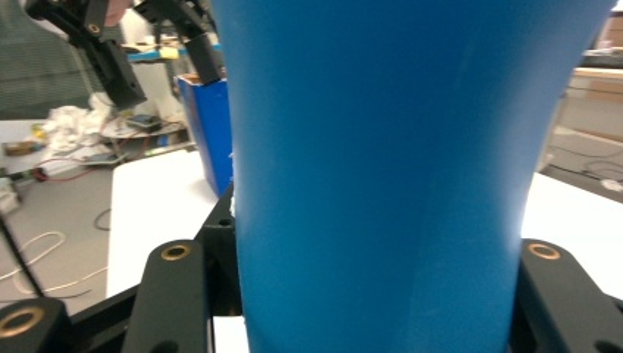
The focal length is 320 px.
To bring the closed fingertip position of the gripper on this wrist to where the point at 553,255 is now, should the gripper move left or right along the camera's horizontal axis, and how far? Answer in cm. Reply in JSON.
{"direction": "right", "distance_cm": 4.6}

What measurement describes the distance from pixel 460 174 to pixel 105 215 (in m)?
2.038

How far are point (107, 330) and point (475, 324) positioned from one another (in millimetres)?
72

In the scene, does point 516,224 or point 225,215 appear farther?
point 225,215

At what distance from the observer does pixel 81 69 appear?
3.351 m

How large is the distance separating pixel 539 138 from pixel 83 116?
357.8 cm

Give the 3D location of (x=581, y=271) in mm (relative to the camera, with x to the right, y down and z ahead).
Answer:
(56, 20, 66)

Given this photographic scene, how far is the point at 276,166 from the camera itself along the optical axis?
1.93 inches

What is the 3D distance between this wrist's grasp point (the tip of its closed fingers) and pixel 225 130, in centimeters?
32.1

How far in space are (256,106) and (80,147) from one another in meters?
3.028

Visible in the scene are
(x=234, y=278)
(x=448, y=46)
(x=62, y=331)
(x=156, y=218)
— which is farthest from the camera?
(x=156, y=218)

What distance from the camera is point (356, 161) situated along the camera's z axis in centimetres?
4.4

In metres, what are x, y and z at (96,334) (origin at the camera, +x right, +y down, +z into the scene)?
(-0.044, 0.033, 0.065)

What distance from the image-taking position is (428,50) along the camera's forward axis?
3.8 centimetres

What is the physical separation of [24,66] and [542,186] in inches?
162.09

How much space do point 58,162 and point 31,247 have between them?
1028 millimetres

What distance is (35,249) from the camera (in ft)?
4.873

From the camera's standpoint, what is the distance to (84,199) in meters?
1.904

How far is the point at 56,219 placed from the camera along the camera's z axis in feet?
5.611

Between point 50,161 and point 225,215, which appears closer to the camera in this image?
point 225,215

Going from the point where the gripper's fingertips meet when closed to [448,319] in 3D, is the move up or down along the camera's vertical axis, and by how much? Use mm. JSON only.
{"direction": "down", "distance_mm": 17}

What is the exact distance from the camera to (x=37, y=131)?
2.742m

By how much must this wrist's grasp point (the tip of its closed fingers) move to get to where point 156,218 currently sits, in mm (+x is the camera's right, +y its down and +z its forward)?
(-216, 50, 315)

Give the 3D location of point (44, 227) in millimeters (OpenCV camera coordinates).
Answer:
(-1386, 266, 1650)

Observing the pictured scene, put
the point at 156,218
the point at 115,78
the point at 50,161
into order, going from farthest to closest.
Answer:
1. the point at 50,161
2. the point at 156,218
3. the point at 115,78

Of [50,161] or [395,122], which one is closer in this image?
[395,122]

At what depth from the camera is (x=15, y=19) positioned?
288.3 cm
